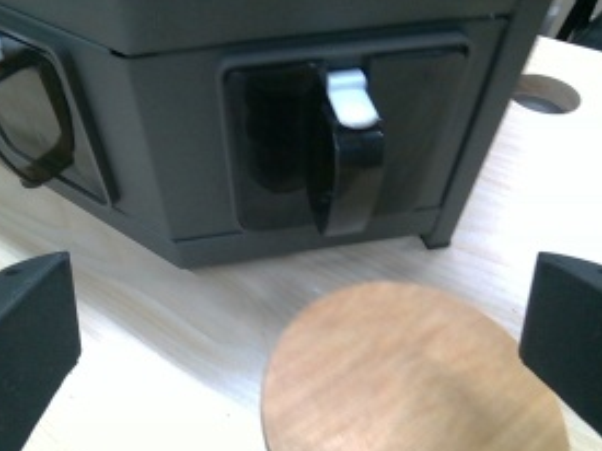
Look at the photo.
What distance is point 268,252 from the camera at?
23.3 centimetres
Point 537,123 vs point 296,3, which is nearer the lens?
point 296,3
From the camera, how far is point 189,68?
15.3 centimetres
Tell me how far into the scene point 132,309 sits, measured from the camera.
22.6 centimetres
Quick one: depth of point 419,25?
16.0 centimetres
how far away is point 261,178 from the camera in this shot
18.7 centimetres
